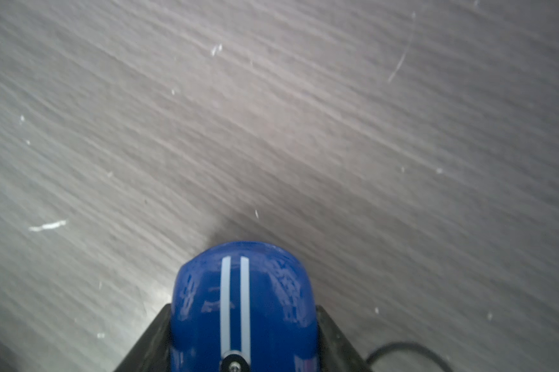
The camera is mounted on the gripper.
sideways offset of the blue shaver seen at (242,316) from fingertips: 0.004 metres to the left
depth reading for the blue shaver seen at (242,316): 0.071 metres
